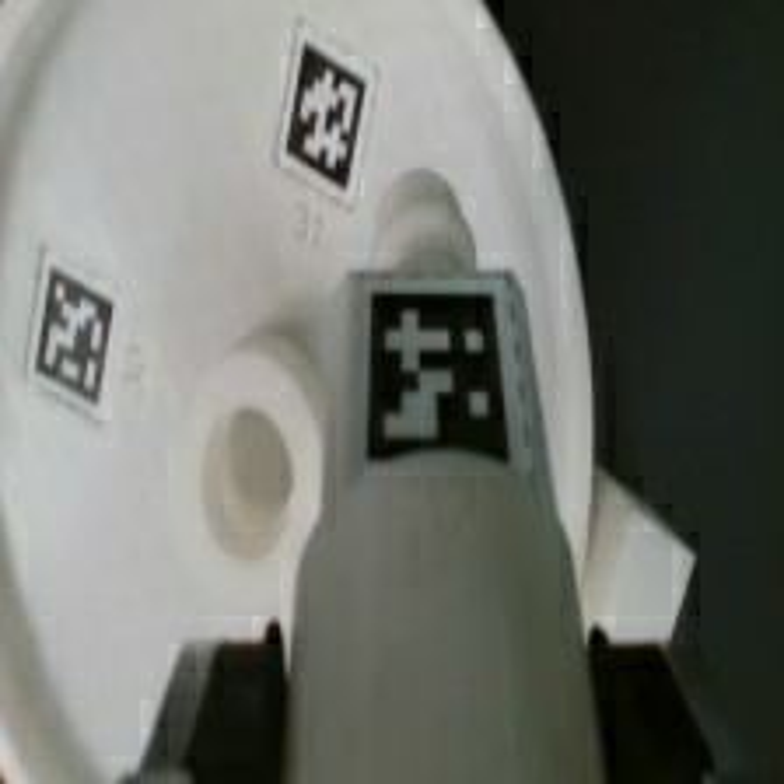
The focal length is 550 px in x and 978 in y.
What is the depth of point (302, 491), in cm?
16.9
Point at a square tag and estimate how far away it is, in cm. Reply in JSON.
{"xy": [330, 92], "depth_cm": 17.3}
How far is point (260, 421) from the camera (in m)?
0.178
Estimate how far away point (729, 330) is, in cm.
18.5
